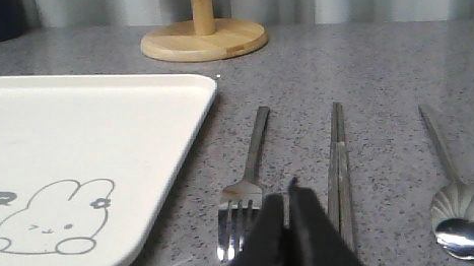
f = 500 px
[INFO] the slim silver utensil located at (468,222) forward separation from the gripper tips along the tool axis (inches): 4.7
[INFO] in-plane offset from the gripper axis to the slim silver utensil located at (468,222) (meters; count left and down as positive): (-0.092, 0.082)
